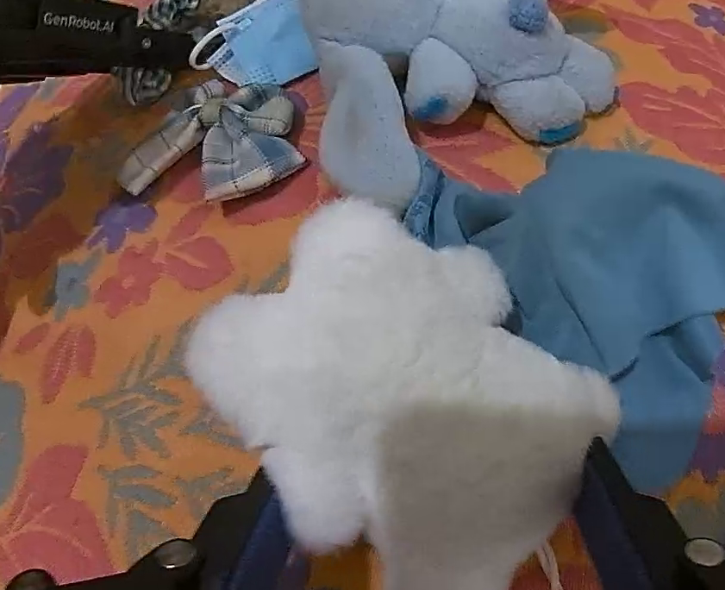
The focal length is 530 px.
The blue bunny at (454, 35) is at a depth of 172 mm.
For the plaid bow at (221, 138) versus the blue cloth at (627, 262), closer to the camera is the blue cloth.
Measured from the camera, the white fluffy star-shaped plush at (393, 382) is 103 mm away.
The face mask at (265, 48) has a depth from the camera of 217 mm.
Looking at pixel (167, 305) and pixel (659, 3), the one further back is pixel (659, 3).
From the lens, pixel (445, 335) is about 106 mm away.
